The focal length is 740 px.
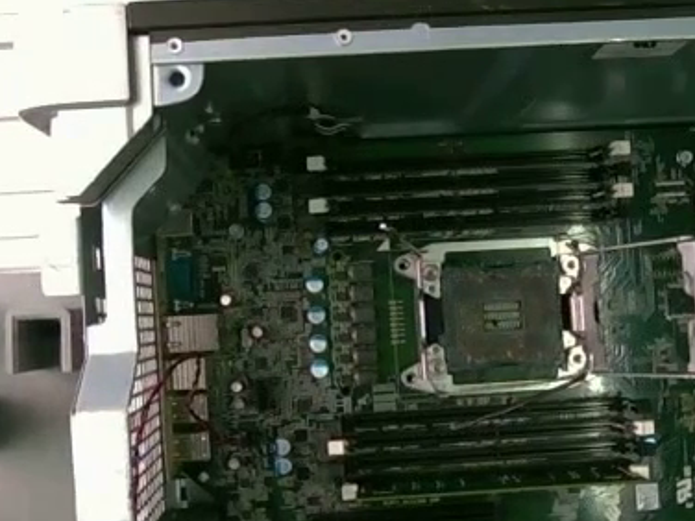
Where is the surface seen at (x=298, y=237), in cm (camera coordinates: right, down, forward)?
(-2.4, -1.1, 36.3)

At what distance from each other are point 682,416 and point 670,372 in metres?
0.023

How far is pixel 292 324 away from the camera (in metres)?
0.360

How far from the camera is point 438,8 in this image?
22.0cm

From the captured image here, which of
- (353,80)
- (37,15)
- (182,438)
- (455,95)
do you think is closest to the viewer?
(37,15)

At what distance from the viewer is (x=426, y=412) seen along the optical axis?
1.177ft

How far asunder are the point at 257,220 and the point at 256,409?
9.3 cm

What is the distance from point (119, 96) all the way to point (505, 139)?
0.216m

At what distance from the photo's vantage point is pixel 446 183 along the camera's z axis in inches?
14.49

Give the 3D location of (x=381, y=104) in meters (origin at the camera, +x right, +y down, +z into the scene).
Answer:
(0.014, -0.064, 0.306)

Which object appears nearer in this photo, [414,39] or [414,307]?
[414,39]

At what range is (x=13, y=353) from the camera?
329 mm

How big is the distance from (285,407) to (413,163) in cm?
13.6

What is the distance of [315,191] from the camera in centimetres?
35.4

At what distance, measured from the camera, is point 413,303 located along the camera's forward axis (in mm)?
364

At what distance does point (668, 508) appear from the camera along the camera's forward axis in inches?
14.34

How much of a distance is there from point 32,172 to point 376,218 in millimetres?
181

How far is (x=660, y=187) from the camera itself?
37.7cm

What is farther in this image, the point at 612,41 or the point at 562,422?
the point at 562,422

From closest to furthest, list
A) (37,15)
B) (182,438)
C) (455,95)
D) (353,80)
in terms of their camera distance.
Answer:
1. (37,15)
2. (353,80)
3. (455,95)
4. (182,438)

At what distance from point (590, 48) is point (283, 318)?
7.37 inches

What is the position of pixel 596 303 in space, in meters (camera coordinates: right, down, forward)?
(0.123, 0.022, 0.367)
